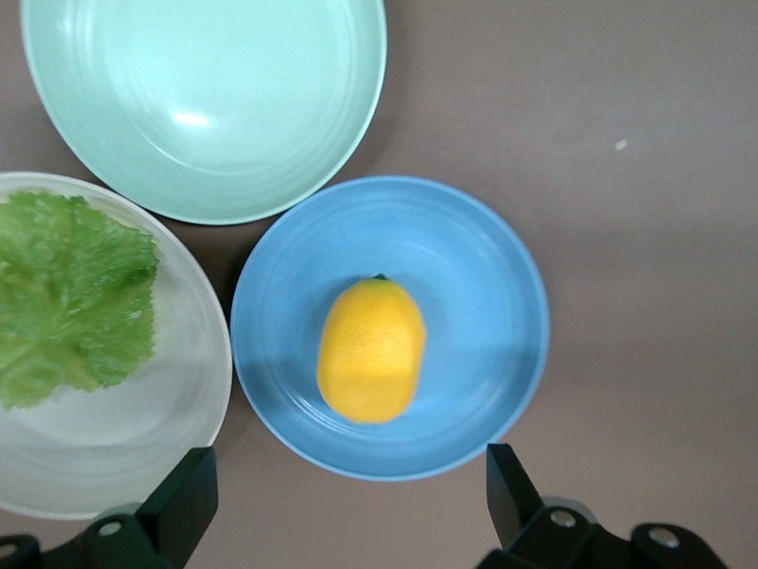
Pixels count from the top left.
Q: If a robot wrongly reported which side of the lettuce the lemon is on, what did it report, right or left?
A: left
Q: If you tore the picture into two strips with a vertical tear separating the lemon from the lettuce, which strip would the lettuce be on, the left or right strip?
A: left
